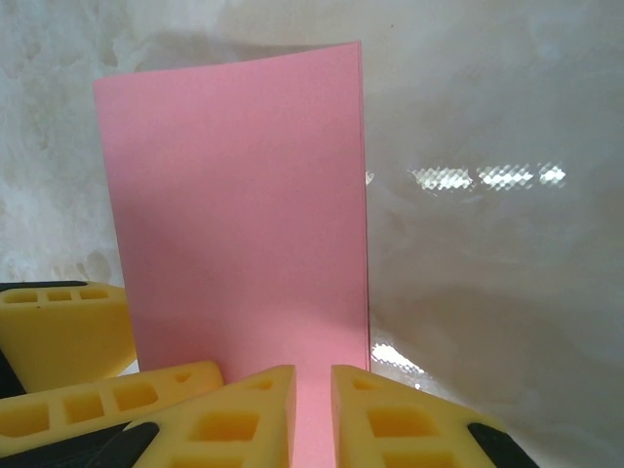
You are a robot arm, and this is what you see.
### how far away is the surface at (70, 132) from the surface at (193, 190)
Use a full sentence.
Measured in 3D, the distance from the surface at (193, 190) to the surface at (70, 132) is 11.8 cm.

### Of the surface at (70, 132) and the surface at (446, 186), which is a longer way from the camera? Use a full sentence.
Ranking the surface at (70, 132) and the surface at (446, 186) by depth, the farther comes out as the surface at (70, 132).

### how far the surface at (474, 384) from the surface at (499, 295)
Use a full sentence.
The surface at (474, 384) and the surface at (499, 295) are 2.4 cm apart.

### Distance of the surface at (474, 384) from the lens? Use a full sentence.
The depth of the surface at (474, 384) is 9.0 cm.

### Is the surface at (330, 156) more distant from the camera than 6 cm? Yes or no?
Yes.

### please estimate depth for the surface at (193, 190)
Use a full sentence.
Seen from the camera, the surface at (193, 190) lies at a depth of 10.8 cm.

